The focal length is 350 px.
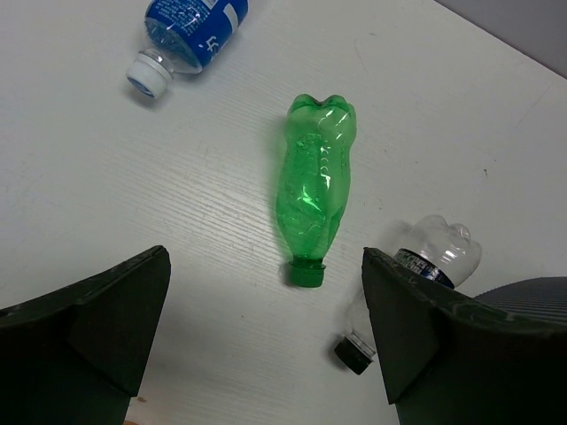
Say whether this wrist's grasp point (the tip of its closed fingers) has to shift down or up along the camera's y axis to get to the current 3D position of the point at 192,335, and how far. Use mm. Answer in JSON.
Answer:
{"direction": "down", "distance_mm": 83}

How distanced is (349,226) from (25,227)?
0.906 feet

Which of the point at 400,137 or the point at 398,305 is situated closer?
the point at 398,305

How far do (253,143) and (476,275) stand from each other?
0.268 m

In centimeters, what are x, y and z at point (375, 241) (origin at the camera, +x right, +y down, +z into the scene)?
(9.6, 2.5, 34.1)

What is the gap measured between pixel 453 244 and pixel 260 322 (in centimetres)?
17.7

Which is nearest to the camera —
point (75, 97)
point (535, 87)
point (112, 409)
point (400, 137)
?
point (112, 409)

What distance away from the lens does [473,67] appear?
0.397 metres

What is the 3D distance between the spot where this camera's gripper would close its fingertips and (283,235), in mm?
170

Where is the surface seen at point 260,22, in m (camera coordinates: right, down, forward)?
(-0.016, -0.191, 0.341)

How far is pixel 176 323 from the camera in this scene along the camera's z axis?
28.8 cm

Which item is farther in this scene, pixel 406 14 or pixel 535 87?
pixel 535 87

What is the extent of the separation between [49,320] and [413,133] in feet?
1.208

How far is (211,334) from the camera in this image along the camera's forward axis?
29.3 cm

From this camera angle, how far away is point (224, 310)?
0.298m

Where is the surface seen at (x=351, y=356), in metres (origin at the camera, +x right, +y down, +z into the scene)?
(0.063, 0.118, 0.291)

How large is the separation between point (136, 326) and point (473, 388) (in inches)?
3.86

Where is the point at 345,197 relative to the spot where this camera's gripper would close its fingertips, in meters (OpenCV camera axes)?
(0.063, -0.032, 0.139)

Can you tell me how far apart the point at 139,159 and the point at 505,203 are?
384 millimetres

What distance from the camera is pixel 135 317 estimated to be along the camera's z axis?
0.374 feet

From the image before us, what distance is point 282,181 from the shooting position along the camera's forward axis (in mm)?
295

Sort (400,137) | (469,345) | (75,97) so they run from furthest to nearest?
(400,137) → (75,97) → (469,345)

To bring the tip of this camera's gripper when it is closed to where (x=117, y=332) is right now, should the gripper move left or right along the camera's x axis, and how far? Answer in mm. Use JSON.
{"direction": "left", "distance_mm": 42}

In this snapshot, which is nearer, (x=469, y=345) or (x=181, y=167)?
(x=469, y=345)

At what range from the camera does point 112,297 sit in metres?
0.099

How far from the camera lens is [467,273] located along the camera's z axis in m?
0.295

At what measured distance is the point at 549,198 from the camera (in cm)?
40.0
